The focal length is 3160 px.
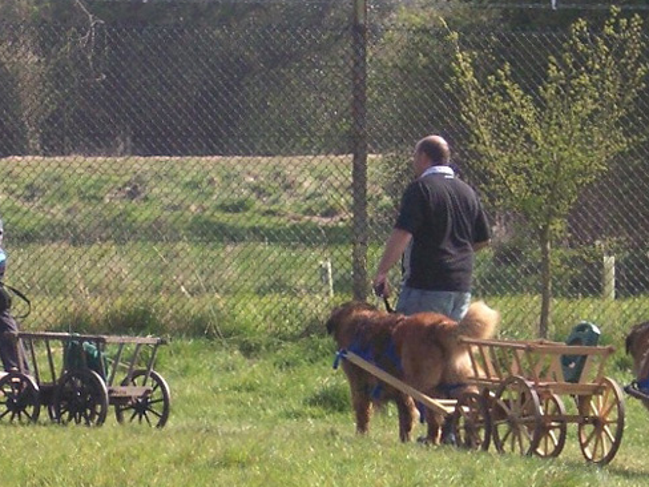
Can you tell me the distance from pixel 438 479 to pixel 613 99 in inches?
389

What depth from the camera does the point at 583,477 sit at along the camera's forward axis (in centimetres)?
1475

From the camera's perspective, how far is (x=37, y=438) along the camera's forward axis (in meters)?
16.2

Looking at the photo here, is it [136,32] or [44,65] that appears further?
[44,65]

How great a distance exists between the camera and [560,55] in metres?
28.5

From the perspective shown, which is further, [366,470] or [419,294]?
[419,294]

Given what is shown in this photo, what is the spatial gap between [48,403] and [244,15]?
167 ft

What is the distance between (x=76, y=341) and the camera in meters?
18.5

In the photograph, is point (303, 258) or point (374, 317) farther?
point (303, 258)

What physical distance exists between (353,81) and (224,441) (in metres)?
8.05

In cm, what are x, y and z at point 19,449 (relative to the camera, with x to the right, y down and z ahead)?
(-150, 101, 1549)

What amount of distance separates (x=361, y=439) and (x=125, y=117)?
11304 millimetres

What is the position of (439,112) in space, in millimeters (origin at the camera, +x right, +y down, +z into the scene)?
(949, -1081, 26097)

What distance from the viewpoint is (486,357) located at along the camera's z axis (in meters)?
17.7

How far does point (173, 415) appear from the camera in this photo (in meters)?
20.5

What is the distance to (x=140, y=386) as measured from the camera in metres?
19.3

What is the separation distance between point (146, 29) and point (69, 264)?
8.42ft

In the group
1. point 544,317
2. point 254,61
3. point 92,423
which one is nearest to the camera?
point 92,423

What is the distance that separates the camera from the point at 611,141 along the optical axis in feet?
77.5

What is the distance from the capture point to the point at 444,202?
61.1ft

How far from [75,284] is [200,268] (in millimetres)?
1257

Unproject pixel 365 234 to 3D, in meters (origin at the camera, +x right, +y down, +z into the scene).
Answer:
(0.30, -0.06, 23.58)

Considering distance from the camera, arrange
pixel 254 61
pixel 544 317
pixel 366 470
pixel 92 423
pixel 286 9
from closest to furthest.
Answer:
1. pixel 366 470
2. pixel 92 423
3. pixel 544 317
4. pixel 254 61
5. pixel 286 9
